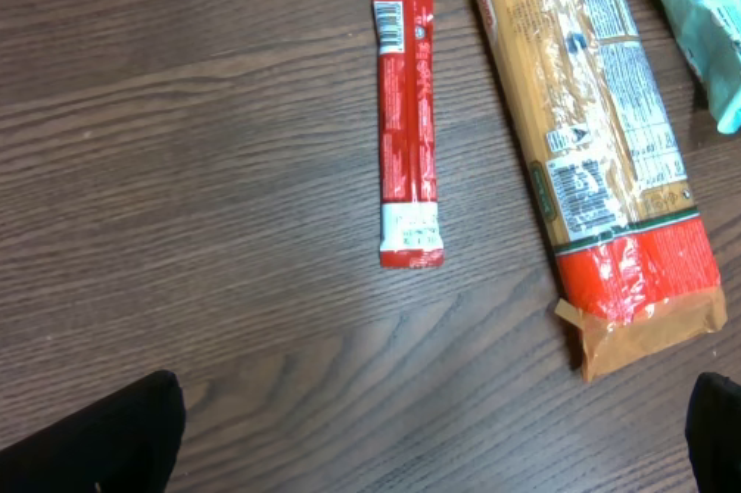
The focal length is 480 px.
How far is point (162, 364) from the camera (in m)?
0.231
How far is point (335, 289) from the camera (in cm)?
24.8
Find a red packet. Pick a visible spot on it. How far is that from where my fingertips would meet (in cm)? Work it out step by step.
Where the fingertips would meet: at (424, 398), depth ≈ 9.5 cm
Red packet: at (413, 245), depth ≈ 25.0 cm
Ahead = object depth - fingertip depth = 25.0 - 9.5 = 15.5 cm
Right of the fingertips ≈ -0.7 cm
Down from the fingertips ≈ -2.6 cm
Straight-line distance = √(ahead² + right² + down²) = √(15.5² + (-0.7)² + (-2.6)²) = 15.7 cm
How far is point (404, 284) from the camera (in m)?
0.254
